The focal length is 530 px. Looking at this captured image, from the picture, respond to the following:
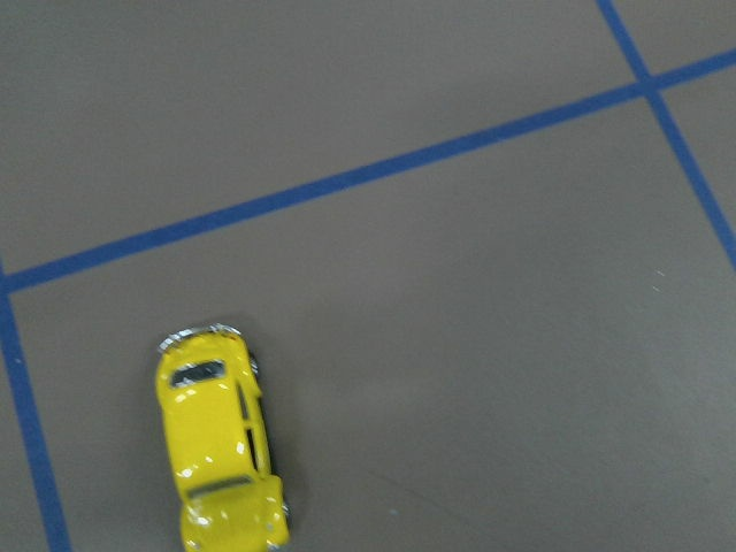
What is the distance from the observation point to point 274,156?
290 mm

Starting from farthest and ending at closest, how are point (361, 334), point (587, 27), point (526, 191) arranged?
point (587, 27), point (526, 191), point (361, 334)

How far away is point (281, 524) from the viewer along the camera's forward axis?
0.817 ft

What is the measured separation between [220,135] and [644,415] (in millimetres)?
271

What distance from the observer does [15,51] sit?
303mm

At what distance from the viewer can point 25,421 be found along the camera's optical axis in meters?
0.26

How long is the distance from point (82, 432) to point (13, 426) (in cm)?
3.5

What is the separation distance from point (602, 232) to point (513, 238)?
50 millimetres

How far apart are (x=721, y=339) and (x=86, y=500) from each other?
0.33 metres

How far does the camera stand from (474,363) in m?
0.27

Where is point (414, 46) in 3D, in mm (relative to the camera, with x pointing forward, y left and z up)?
(309, -27, 133)

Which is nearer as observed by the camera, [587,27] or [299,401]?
[299,401]

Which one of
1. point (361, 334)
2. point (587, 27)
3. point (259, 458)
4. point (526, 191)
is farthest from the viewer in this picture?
point (587, 27)

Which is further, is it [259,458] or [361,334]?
[361,334]

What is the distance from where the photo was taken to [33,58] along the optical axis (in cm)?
30.1

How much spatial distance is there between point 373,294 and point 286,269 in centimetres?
4.7

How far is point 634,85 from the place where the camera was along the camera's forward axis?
0.31 metres

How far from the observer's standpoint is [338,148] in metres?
0.29

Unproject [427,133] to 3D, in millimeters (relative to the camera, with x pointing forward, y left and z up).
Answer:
(297, -33, 78)

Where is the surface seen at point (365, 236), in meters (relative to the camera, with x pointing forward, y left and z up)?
(0.285, 0.002, 0.020)

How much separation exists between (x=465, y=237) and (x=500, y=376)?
7.6cm

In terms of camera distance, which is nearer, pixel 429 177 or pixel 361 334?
pixel 361 334

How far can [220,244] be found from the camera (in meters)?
0.28
